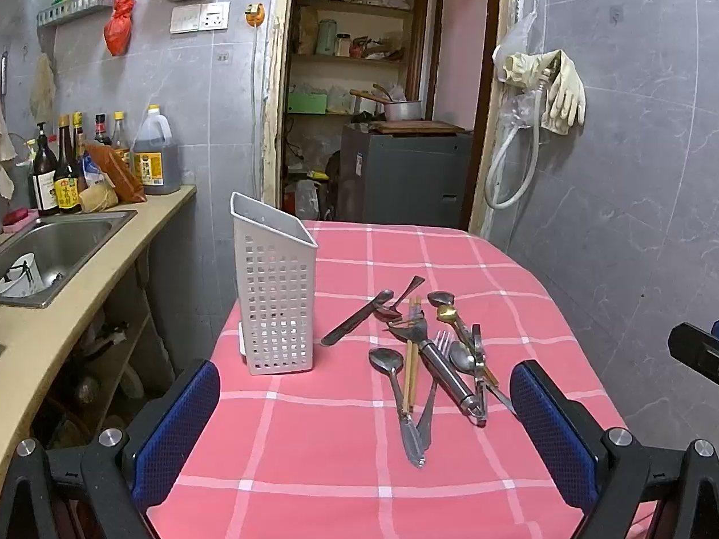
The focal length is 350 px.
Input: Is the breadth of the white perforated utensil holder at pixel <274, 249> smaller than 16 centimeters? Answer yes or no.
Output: yes
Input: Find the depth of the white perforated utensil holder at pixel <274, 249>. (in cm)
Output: 29.6 centimeters
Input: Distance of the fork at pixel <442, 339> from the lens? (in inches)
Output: 16.7 inches
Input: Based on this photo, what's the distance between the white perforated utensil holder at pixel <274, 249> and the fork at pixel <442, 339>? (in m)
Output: 0.242 meters
